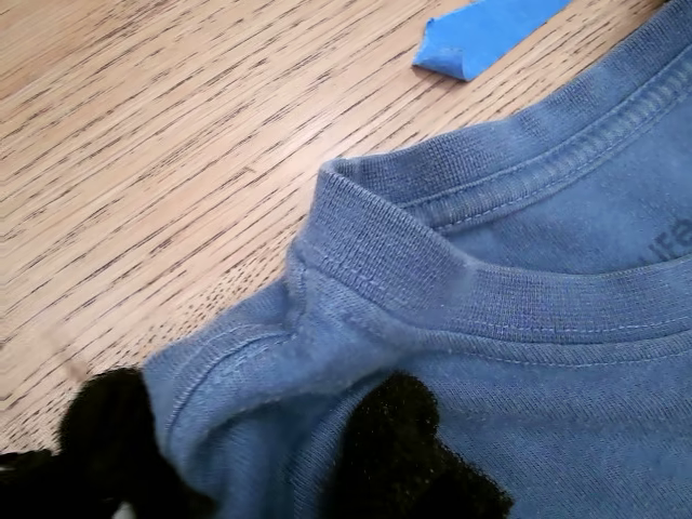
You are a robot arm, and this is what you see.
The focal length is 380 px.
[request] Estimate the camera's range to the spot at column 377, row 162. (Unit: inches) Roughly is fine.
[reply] 3 in
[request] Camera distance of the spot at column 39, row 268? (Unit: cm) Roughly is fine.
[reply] 8 cm
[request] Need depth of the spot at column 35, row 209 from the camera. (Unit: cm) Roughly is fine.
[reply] 8 cm
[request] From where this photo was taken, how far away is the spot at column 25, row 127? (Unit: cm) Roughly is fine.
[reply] 8 cm
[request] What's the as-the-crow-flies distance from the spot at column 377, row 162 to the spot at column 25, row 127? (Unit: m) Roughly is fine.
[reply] 0.08 m
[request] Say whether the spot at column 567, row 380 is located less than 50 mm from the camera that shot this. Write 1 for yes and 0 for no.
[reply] 0
